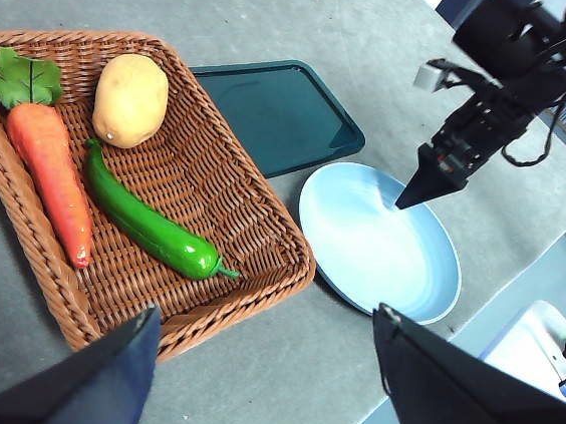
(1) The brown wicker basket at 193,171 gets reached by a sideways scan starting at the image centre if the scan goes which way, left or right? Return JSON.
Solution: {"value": "left"}
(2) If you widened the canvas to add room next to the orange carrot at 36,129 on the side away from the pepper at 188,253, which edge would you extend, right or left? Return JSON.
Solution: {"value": "left"}
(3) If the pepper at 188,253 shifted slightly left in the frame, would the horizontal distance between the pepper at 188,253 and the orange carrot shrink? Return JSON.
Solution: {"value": "yes"}
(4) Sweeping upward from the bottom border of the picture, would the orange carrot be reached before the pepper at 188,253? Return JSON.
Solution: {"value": "no"}
